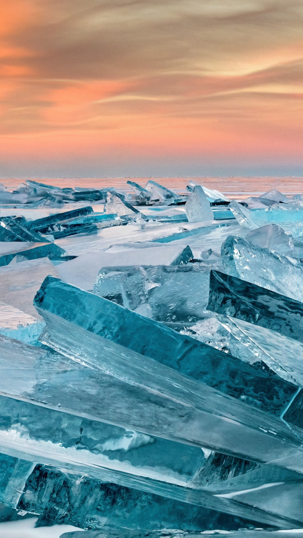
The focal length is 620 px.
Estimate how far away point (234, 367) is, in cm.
267.2
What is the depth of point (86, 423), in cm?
295.0
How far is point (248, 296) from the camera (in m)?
2.92
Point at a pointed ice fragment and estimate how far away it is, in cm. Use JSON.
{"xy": [109, 504], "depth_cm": 280.6}
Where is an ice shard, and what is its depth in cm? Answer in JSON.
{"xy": [151, 346], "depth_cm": 269.9}
